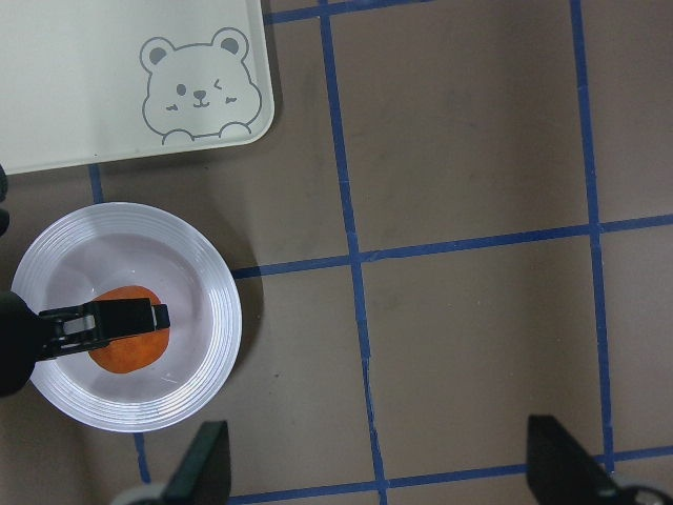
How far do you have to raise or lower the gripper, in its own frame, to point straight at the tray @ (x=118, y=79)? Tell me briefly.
It's 18.8 cm up in the gripper's frame.
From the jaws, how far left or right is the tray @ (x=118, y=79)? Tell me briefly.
22.4 cm to the left, roughly.
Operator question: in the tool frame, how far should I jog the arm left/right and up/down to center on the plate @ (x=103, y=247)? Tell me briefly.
Shift 23.6 cm to the left and 2.8 cm up.
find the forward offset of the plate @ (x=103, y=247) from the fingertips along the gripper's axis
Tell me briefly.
30.8 cm.
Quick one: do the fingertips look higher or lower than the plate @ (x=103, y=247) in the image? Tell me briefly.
In the image, the fingertips appear lower than the plate @ (x=103, y=247).
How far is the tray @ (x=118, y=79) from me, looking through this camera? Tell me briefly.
It's 46.8 cm away.
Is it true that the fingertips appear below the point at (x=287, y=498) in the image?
No.
